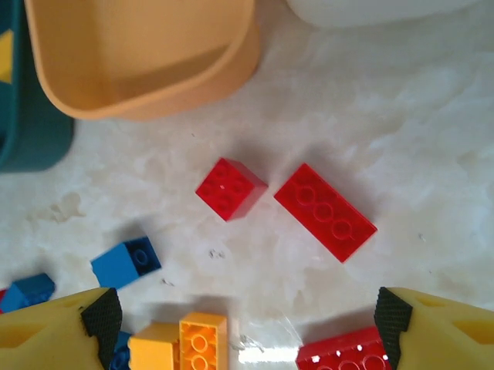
> Which way should the camera pan to push the big blue block @ (x=131, y=260) out of the frame as quickly as possible: right or left?
right
> In a horizontally flipped copy of this photo, which side would the red lego @ (x=312, y=202) be on compared with the big blue block @ (x=131, y=260), right or left?
left
